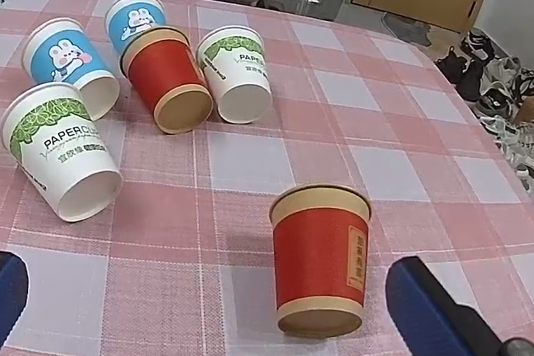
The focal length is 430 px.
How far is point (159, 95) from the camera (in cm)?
37.6
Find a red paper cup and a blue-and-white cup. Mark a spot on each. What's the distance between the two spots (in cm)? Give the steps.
Red paper cup: pixel (160, 66), depth ≈ 38.7 cm
Blue-and-white cup: pixel (59, 53), depth ≈ 36.8 cm
Offset in the image plane ≈ 9.1 cm
Depth offset = 38.7 − 36.8 = 1.9 cm
Distance = √(offset in the image plane² + depth offset²) = √(9.1² + 1.9²) = 9.3 cm
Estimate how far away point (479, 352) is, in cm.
6.6
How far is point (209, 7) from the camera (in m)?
0.66
